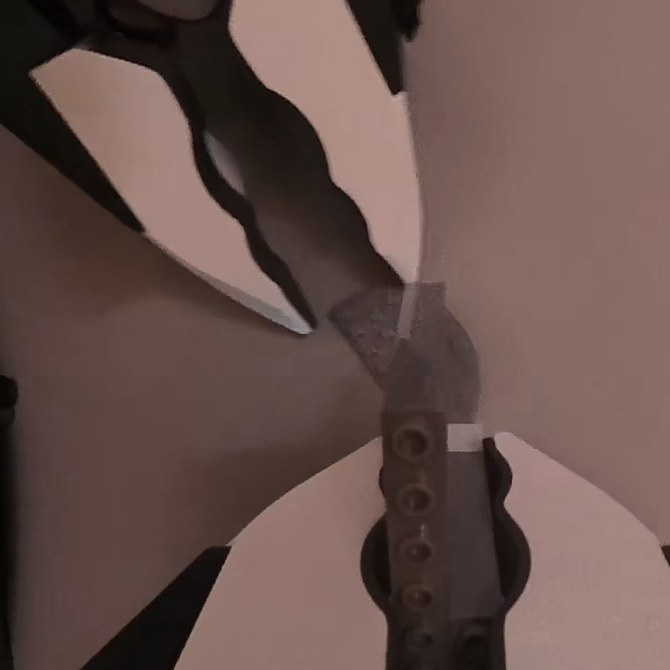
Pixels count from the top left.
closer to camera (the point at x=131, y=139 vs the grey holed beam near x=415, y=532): The grey holed beam near x=415, y=532
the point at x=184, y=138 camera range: 17.9 cm
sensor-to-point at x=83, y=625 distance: 23.7 cm
